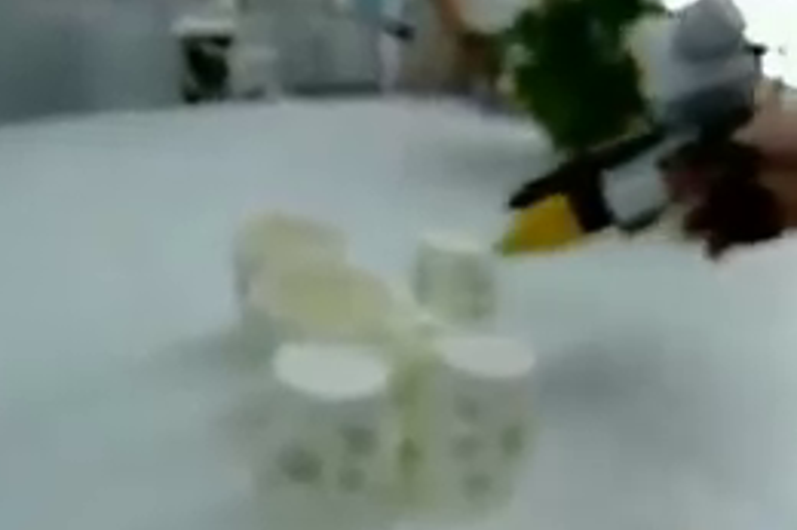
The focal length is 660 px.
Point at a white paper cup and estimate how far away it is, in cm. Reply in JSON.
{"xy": [452, 261], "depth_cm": 39.8}
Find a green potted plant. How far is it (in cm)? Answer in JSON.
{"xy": [568, 47], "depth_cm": 73.4}
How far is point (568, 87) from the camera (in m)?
0.756
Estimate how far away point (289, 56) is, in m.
2.660
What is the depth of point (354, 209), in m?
0.696
